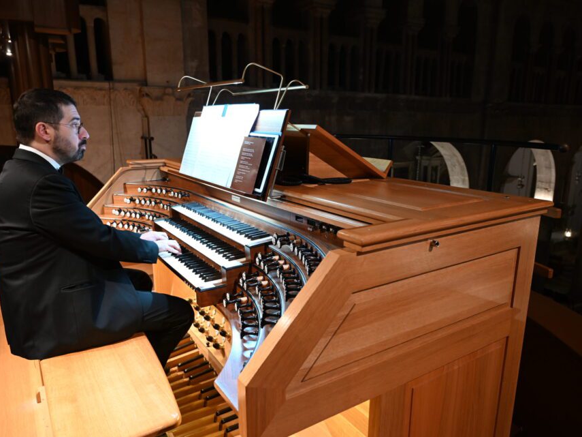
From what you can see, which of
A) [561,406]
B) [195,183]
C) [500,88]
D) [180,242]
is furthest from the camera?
[500,88]

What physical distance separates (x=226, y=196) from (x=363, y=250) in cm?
149

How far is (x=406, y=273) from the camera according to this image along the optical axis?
1459 millimetres

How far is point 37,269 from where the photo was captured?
1.66 metres

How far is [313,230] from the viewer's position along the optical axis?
1.90 meters

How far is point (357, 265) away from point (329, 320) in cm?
19

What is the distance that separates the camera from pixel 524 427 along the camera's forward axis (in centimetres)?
399

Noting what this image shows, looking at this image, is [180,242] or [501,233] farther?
[180,242]

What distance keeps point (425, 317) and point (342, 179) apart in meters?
1.03

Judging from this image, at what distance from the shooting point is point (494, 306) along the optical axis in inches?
71.2

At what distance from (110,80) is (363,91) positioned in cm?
464

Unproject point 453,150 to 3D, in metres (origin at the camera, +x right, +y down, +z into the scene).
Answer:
(3.69, -1.55, 9.89)

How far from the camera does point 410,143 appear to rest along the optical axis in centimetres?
1016

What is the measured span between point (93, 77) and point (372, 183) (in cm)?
444

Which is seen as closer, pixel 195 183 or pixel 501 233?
pixel 501 233

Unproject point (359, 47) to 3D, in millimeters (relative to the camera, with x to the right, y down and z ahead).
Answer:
(1288, -3204, 8127)

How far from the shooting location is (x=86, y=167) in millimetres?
5505

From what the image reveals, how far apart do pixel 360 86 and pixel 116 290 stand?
725 centimetres

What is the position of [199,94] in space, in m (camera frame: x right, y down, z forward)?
(-1.29, -1.75, 6.10)

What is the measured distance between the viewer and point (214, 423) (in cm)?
213

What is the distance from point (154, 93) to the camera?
5.67m

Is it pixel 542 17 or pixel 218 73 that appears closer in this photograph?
pixel 218 73

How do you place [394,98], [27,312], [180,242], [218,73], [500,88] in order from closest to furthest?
[27,312] → [180,242] → [218,73] → [394,98] → [500,88]
